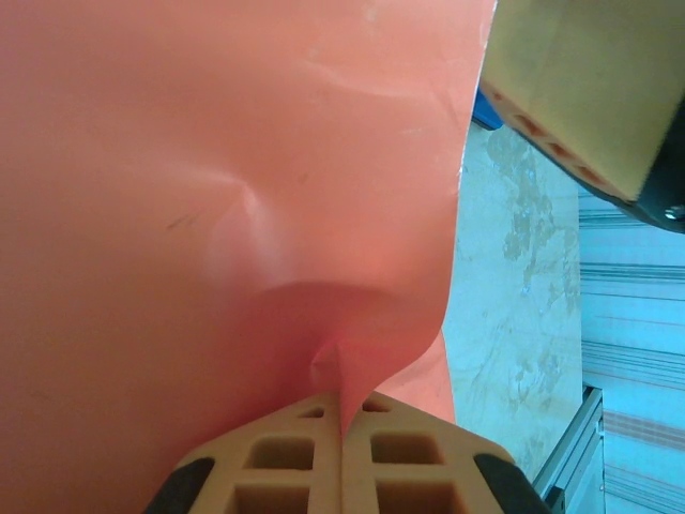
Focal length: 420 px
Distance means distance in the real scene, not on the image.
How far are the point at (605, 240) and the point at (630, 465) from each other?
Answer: 338 millimeters.
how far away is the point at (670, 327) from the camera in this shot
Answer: 534 millimeters.
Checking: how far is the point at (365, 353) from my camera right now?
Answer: 95 millimeters.
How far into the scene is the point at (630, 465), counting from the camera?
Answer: 606 millimeters.
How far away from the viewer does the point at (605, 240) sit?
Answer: 561 millimeters.
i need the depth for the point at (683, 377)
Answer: 538 millimeters.
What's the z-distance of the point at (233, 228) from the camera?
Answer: 85 millimeters.
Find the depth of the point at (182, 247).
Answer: 80 millimeters.
